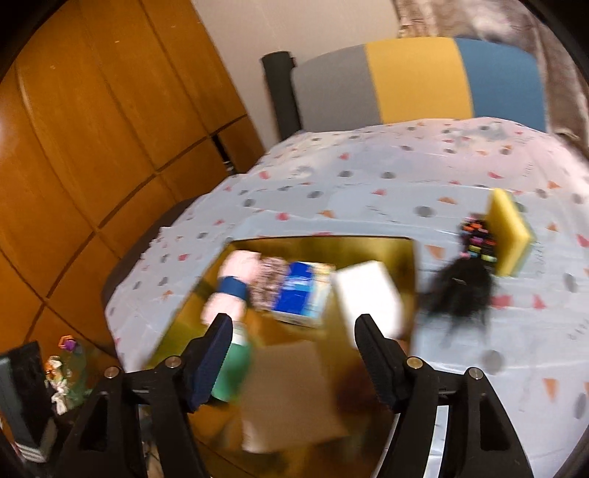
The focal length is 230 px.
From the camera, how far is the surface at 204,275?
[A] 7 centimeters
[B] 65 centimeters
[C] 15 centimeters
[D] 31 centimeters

D

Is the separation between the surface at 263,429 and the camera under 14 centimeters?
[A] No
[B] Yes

A

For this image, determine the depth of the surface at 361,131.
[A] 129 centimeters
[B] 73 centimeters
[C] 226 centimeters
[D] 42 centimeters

B

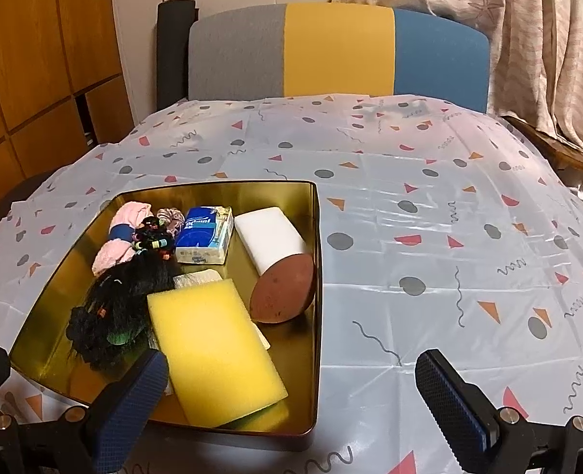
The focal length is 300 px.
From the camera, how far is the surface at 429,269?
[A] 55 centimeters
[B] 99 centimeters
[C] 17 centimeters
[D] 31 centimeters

D

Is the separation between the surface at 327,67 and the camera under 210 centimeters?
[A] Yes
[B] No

A

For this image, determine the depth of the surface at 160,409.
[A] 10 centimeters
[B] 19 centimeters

B

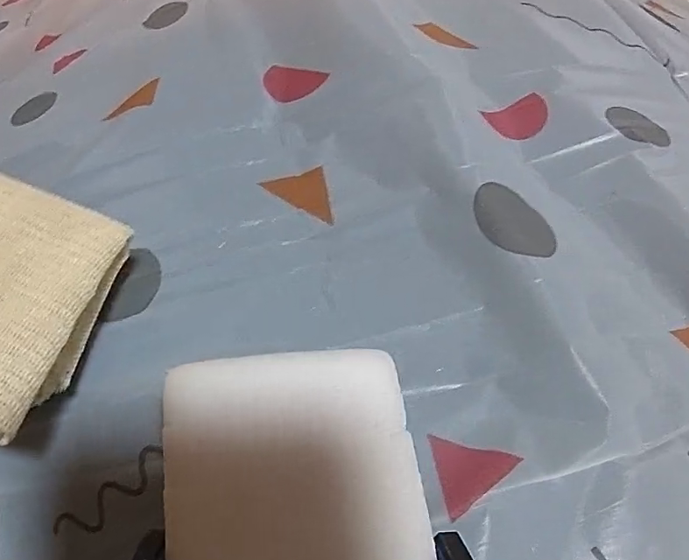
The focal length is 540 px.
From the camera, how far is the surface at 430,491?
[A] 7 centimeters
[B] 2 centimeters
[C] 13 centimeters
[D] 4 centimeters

C

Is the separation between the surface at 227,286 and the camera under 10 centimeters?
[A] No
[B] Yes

A

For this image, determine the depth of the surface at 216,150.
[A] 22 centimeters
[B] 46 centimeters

A

